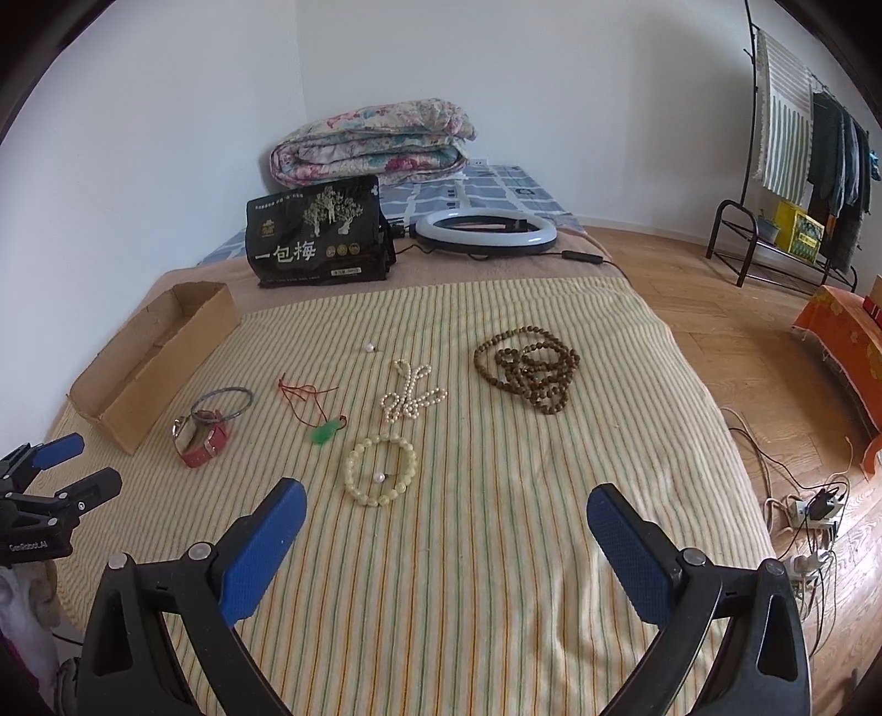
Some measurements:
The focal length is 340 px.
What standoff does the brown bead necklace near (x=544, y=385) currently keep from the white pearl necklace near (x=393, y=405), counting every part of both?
1.6 inches

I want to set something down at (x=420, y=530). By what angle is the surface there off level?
0°

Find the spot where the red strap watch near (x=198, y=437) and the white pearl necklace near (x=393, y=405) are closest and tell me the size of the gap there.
6.0 inches

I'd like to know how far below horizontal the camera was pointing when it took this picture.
40°

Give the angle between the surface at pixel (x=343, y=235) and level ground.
63°

